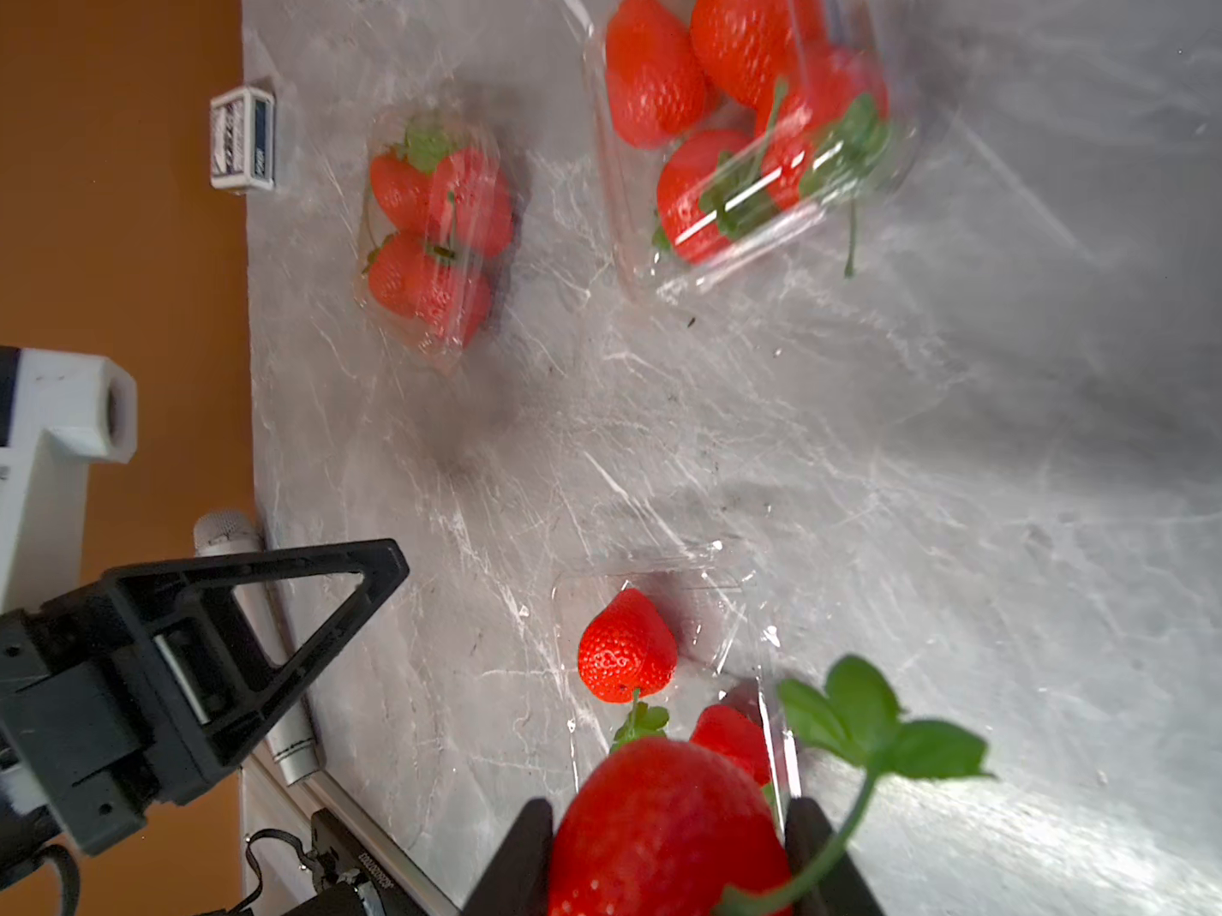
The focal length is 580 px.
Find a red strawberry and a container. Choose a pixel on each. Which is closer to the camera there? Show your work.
Red strawberry: at (668, 829), depth ≈ 7.3 cm
Container: at (754, 183), depth ≈ 17.2 cm
Comparison: 7.3 < 17.2
Closer to the camera: red strawberry
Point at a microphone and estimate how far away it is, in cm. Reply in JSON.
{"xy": [223, 533], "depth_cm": 50.2}
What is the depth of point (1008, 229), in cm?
16.1
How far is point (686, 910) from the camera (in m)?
0.069
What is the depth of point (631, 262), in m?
0.245
